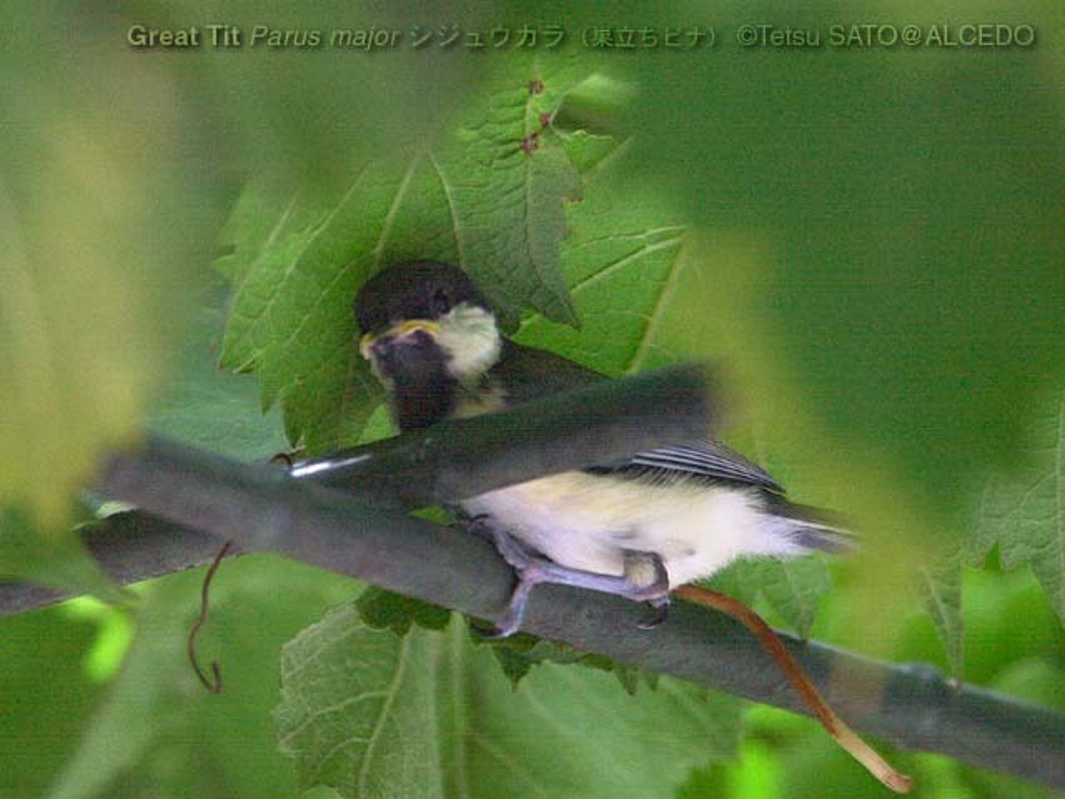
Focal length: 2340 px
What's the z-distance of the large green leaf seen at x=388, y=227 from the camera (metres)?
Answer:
About 0.433 metres
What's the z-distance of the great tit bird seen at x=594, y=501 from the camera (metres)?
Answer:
About 0.517 metres
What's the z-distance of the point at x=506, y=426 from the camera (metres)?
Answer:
About 0.342 metres
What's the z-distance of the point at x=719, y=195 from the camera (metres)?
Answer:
About 0.229 metres
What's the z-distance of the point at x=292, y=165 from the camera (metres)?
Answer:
About 0.238 metres
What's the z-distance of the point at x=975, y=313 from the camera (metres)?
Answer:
About 0.229 metres
